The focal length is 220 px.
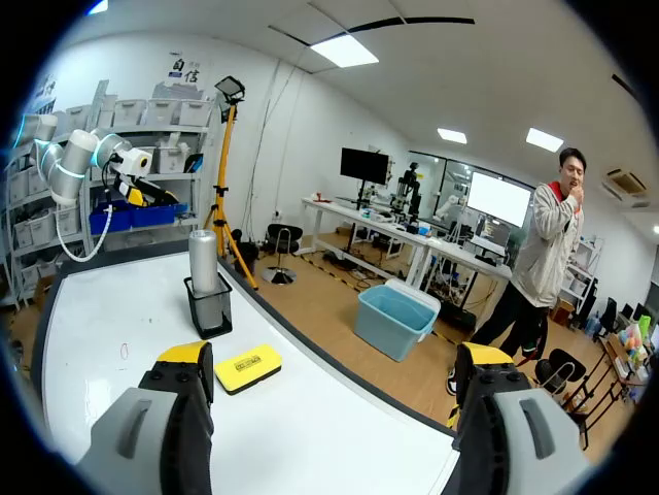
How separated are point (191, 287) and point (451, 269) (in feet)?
9.964

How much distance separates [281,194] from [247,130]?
1058mm

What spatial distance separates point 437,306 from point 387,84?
10.148ft

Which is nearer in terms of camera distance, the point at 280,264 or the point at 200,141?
the point at 200,141

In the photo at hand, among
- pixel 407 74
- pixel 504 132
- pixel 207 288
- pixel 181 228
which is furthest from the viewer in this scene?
pixel 504 132

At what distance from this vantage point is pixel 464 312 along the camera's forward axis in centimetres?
199.5

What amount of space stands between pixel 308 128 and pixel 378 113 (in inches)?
77.73

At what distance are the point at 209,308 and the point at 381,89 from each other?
146.44 inches

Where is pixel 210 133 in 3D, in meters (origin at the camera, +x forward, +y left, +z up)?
(1.789, 1.330, 1.269)

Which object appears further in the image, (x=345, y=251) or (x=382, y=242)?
(x=382, y=242)

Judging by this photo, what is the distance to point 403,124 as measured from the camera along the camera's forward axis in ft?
13.491

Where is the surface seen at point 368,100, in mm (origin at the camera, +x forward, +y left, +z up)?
(3258, -610, 2789)

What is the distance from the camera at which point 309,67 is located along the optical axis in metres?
2.238

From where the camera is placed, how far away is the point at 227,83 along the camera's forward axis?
3.693 ft

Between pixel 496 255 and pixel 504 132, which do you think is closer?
pixel 496 255

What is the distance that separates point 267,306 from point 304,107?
3125mm

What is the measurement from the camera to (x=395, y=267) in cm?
315.4

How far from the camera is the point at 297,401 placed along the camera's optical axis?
0.881 feet

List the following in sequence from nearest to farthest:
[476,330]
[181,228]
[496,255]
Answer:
[496,255] < [476,330] < [181,228]

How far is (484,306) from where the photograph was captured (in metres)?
2.434

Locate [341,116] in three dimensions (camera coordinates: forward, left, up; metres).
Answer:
(3.222, -0.110, 2.349)

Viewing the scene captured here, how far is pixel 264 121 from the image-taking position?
7.565ft

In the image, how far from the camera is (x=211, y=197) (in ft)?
6.956
